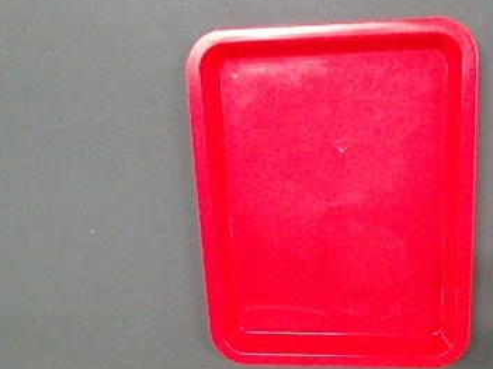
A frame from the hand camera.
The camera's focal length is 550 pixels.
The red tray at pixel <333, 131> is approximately 267mm in width.
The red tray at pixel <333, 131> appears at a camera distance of 530mm.
